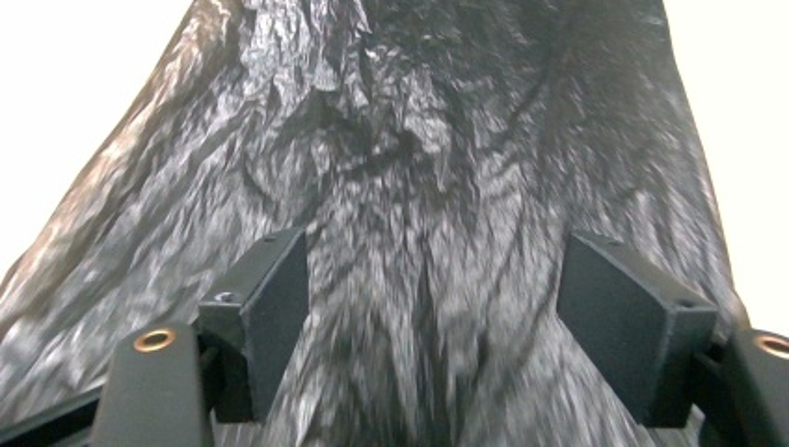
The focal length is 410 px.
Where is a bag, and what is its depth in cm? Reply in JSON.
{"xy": [419, 140], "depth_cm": 17.3}
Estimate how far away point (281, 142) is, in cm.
16.5
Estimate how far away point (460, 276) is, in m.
0.14
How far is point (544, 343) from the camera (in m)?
0.13
